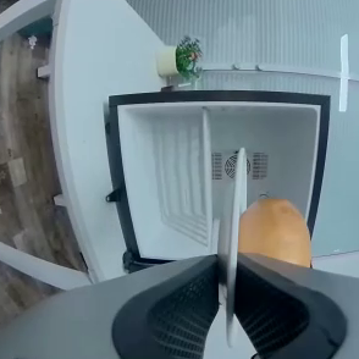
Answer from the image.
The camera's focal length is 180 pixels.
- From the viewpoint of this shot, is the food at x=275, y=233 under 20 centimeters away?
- Yep
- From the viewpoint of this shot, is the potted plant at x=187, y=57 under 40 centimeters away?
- Nope
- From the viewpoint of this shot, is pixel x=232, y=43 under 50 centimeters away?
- Nope
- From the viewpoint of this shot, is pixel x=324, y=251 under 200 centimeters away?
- Yep
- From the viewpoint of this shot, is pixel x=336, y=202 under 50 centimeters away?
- Nope
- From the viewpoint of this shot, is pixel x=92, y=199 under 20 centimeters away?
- Nope
